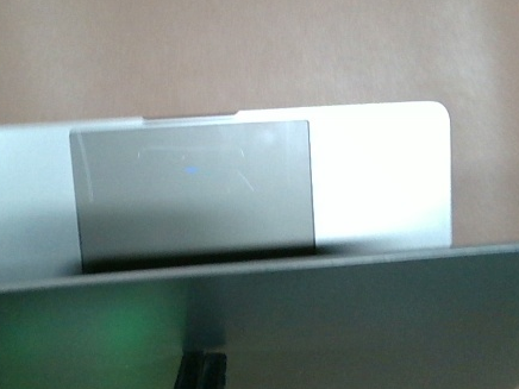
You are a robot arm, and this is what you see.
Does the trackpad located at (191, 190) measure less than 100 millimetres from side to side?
yep
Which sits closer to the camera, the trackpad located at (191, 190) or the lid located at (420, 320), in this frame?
lid
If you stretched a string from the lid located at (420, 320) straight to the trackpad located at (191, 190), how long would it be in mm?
145
